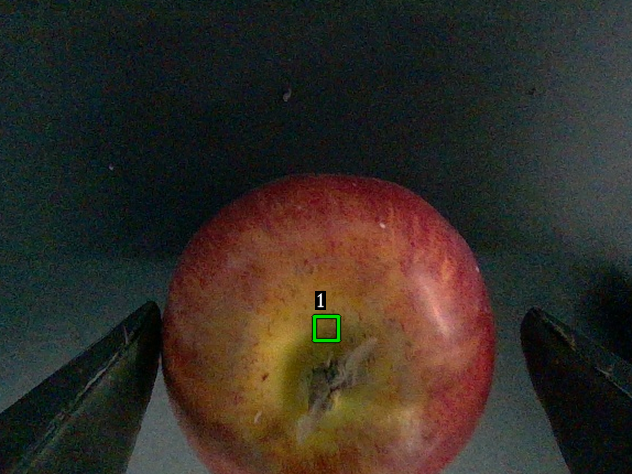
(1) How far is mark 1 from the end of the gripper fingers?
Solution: 30 mm
